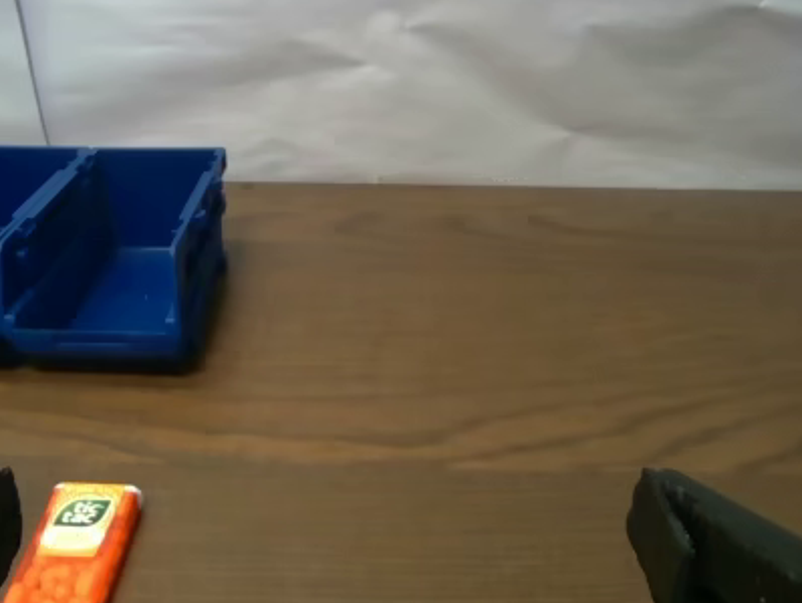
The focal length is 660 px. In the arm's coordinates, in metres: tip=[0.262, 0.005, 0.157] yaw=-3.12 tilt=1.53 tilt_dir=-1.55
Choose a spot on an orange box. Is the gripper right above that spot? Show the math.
Orange box: at (73, 545)
Spot straight below the gripper: below the image
Error right in the image ≈ -0.107 m
Error up in the image ≈ 0.099 m
Image right, in the arm's axes = (cos(yaw), sin(yaw)) = (cos(-3.12), sin(-3.12)) = (-1.000, -0.022)
Image up, in the arm's axes = (-sin(yaw), cos(yaw)) = (0.022, -1.000)
Move = error right * image right + error up * image up = -0.107 * (-1.000, -0.022) + 0.099 * (0.022, -1.000) = (0.109, -0.097) m
New position = tip + move = (0.262, 0.005) + (0.109, -0.097) = (0.371, -0.092) m
Length of the move = sqrt(0.109^2 + (-0.097)^2) = 0.146 m
Lined up (within 0.02 m)? 0.146 >= 0.02, so no
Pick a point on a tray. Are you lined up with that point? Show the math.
Tray: at (111, 283)
Spot straight below the gripper: below the image
Error right in the image ≈ -0.160 m
Error up in the image ≈ 0.319 m
Image right, in the arm's axes = (cos(yaw), sin(yaw)) = (cos(-3.12), sin(-3.12)) = (-1.000, -0.022)
Image up, in the arm's axes = (-sin(yaw), cos(yaw)) = (0.022, -1.000)
Move = error right * image right + error up * image up = -0.160 * (-1.000, -0.022) + 0.319 * (0.022, -1.000) = (0.167, -0.315) m
New position = tip + move = (0.262, 0.005) + (0.167, -0.315) = (0.429, -0.310) m
Length of the move = sqrt(0.167^2 + (-0.315)^2) = 0.357 m
Lined up (within 0.02 m)? 0.357 >= 0.02, so no
